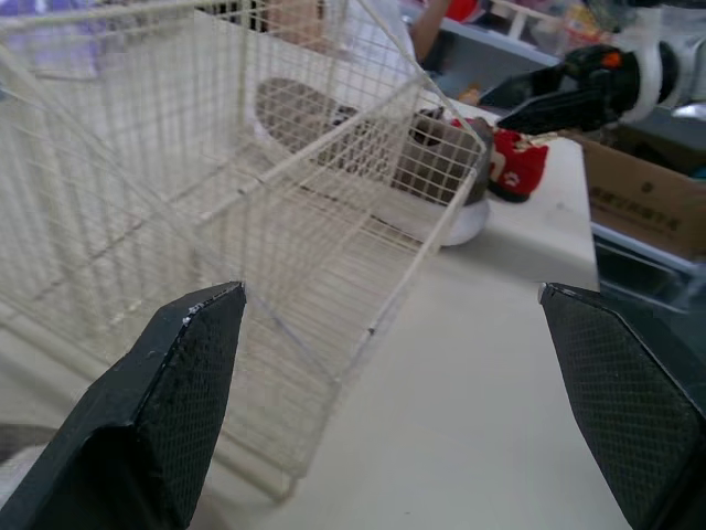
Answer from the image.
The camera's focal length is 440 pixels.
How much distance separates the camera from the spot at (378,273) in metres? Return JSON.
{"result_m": 0.370}

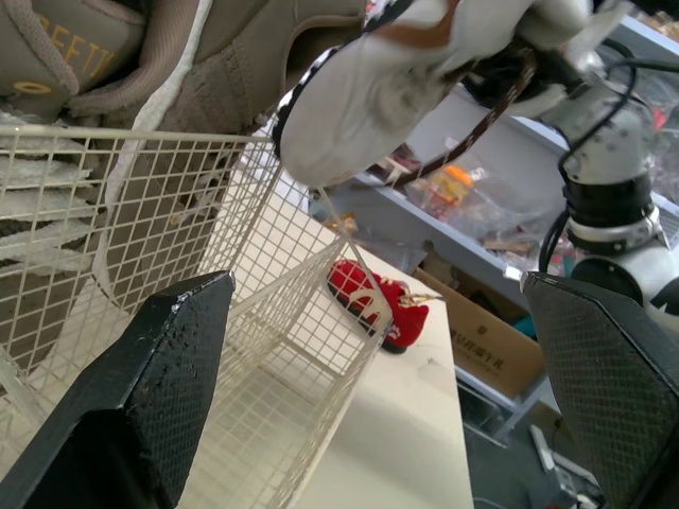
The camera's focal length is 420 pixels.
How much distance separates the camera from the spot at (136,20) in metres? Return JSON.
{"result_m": 0.143}

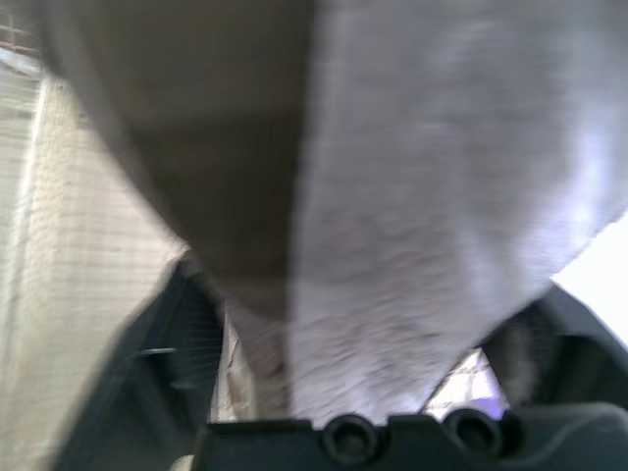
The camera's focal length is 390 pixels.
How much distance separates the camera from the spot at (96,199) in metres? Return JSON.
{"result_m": 0.300}

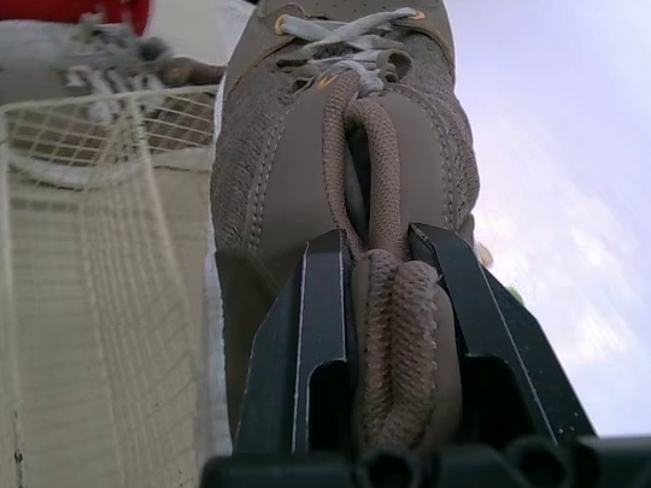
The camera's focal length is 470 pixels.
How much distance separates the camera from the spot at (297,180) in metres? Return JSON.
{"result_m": 0.101}

